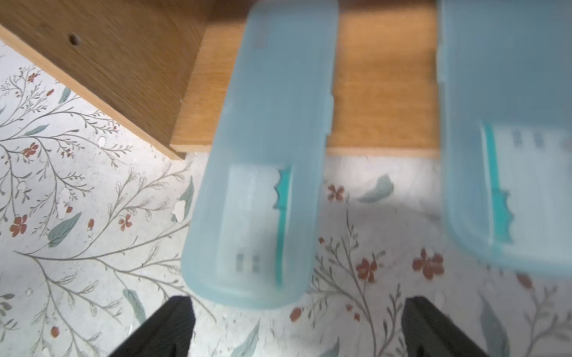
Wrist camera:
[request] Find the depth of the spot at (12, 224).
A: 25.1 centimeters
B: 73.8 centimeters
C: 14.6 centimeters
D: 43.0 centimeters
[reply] A: 25.1 centimeters
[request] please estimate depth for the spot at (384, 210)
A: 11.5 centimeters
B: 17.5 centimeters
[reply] B: 17.5 centimeters
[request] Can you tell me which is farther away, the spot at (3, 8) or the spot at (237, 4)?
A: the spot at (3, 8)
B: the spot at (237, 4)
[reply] B: the spot at (237, 4)
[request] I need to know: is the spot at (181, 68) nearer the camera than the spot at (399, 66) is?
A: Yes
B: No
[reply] B: No
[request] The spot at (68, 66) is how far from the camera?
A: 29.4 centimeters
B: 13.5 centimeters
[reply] B: 13.5 centimeters
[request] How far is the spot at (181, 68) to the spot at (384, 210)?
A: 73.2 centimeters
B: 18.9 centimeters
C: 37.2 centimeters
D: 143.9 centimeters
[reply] B: 18.9 centimeters
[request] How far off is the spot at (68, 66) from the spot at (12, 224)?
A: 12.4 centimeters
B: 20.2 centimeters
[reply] B: 20.2 centimeters
